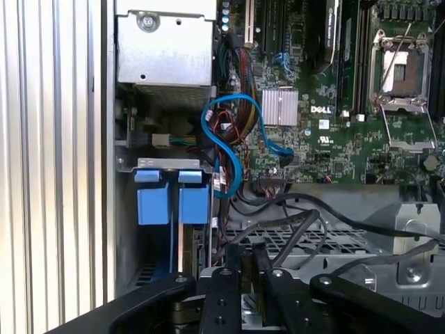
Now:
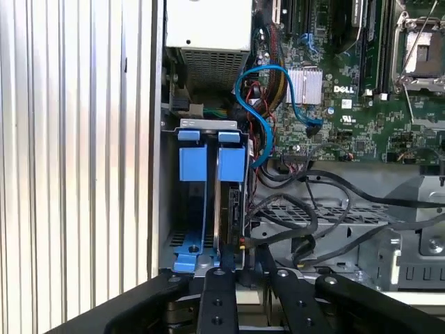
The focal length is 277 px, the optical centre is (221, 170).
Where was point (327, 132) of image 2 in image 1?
[305, 154]
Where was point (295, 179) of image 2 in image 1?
[272, 203]
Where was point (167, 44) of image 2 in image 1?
[119, 80]
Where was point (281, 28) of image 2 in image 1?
[255, 47]
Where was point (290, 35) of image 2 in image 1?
[265, 54]
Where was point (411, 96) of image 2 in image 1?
[389, 116]
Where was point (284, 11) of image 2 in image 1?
[258, 29]
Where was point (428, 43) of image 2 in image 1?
[405, 62]
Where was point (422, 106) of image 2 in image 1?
[400, 126]
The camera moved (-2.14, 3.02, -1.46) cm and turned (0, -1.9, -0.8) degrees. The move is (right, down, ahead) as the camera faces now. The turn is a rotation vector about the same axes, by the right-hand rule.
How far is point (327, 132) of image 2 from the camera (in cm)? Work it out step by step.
In image 1: (305, 154)
Lens distortion: small
With the camera's turn undone = (305, 154) rotated by (0, 1.9, 0.8) degrees = (315, 155)
Shift in y = 155 − 132 = 23 px
Pixels from centre = 155 − 170 = -15 px
Depth = (focal length × move down − pixels from centre × move ahead) / shift = (277 × 3.02 − (-15) × (-1.46)) / 23 = (836.54 − 21.9) / 23 = 814.64 / 23 = 35.4 cm
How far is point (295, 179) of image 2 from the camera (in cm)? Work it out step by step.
In image 1: (272, 203)
Lens distortion: small
With the camera's turn undone = (272, 203) rotated by (0, 1.9, 0.8) degrees = (281, 204)
Shift in y = 204 − 179 = 25 px
Pixels from centre = 204 − 170 = 34 px
Depth = (focal length × move down − pixels from centre × move ahead) / shift = (277 × 3.02 − 34 × (-1.46)) / 25 = (836.54 − (-49.64)) / 25 = 886.18 / 25 = 35.4 cm
